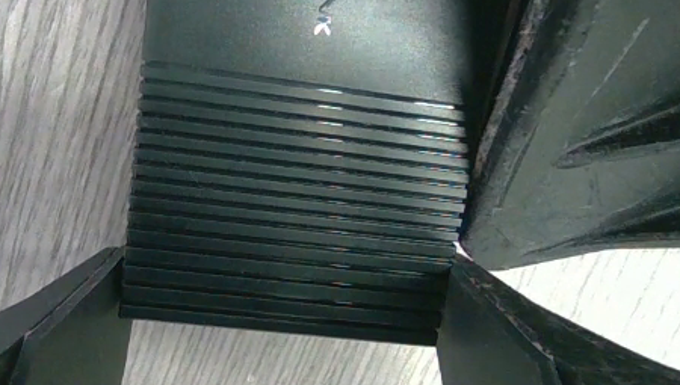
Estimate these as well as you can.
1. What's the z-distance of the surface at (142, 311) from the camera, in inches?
4.9 inches.
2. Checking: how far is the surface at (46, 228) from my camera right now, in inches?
5.6 inches.
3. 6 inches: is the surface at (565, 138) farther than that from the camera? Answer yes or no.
No.
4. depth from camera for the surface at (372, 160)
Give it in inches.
4.9 inches.
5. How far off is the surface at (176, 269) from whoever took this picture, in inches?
4.9 inches.
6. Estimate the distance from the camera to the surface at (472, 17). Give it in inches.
4.7 inches.
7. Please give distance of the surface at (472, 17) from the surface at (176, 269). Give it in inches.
2.9 inches.
